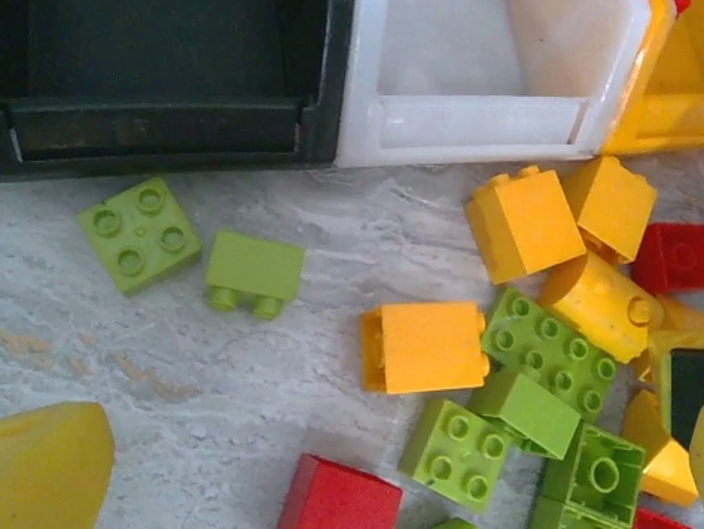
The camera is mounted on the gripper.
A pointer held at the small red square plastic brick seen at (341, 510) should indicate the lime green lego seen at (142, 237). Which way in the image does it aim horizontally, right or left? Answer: left
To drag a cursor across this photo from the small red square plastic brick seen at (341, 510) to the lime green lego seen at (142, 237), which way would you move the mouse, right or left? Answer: left
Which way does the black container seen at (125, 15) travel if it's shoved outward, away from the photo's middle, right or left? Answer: left
